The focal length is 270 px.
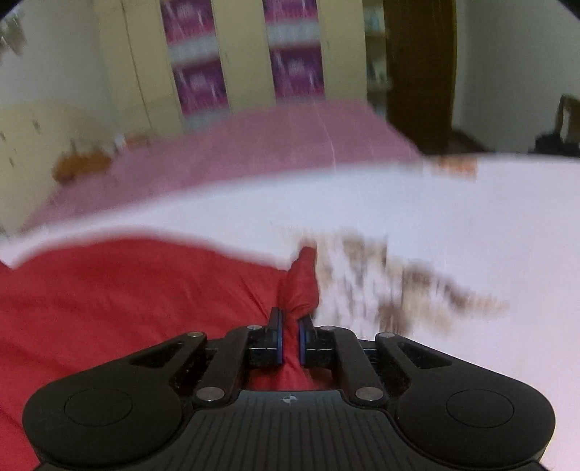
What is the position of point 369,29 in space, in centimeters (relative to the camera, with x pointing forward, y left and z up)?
(165.9, -68.3, 191.2)

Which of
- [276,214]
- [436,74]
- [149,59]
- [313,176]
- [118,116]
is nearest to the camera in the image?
[276,214]

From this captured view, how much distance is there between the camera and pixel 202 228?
26.3 centimetres

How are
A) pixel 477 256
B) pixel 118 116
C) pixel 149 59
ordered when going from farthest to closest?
1. pixel 118 116
2. pixel 149 59
3. pixel 477 256

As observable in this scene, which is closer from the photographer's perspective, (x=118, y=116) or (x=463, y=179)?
(x=463, y=179)

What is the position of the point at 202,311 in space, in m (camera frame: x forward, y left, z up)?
(0.146, 0.050, -0.034)

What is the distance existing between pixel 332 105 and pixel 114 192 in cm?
131.7

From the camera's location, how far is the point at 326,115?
51.36 inches

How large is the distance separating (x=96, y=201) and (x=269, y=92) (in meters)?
1.47

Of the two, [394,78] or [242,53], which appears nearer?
[242,53]

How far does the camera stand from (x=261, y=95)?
71.51 inches

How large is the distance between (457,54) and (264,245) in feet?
10.24

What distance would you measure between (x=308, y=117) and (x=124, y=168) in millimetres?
1058

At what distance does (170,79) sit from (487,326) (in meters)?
2.30

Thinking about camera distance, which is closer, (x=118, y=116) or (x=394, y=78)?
(x=118, y=116)

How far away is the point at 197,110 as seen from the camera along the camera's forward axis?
1.84m

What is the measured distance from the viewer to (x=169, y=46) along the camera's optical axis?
1439 millimetres

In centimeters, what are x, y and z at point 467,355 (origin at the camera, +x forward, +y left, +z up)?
(13.6, -11.3, -6.6)

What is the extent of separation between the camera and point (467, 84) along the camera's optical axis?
1.99 meters

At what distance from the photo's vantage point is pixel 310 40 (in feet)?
5.01

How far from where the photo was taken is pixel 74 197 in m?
1.03

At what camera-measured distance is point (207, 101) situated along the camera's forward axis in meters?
1.80

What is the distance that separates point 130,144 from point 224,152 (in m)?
1.07
